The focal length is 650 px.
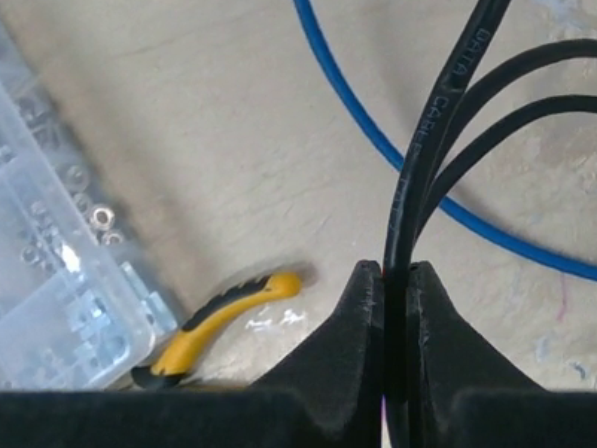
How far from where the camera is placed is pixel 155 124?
0.313 metres

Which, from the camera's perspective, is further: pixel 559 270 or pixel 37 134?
pixel 37 134

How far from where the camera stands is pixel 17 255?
0.300m

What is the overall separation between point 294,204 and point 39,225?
0.353 feet

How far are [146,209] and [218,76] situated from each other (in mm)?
72

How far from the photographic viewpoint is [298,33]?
281mm

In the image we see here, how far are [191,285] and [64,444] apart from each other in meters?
0.281

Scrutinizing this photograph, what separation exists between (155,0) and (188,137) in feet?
0.213

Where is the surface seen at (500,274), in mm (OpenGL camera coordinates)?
(82, -21, -255)

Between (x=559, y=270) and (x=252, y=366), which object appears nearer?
(x=559, y=270)

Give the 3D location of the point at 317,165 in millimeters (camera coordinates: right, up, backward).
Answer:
(9, 25, -282)

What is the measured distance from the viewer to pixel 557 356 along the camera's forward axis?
248 mm

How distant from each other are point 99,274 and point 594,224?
0.669ft

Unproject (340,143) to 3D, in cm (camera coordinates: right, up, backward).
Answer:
(1.9, 3.4, -27.7)

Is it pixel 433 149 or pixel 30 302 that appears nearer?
pixel 433 149

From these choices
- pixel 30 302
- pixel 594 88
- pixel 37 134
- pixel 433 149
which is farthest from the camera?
pixel 37 134

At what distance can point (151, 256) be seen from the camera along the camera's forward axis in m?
0.320

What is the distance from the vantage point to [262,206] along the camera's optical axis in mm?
294

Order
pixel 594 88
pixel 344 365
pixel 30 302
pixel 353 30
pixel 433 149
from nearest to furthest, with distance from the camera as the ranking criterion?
pixel 344 365, pixel 433 149, pixel 594 88, pixel 353 30, pixel 30 302

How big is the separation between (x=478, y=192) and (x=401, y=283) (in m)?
0.141

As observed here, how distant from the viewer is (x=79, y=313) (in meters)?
0.291

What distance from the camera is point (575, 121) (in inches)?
9.34

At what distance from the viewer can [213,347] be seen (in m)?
0.310
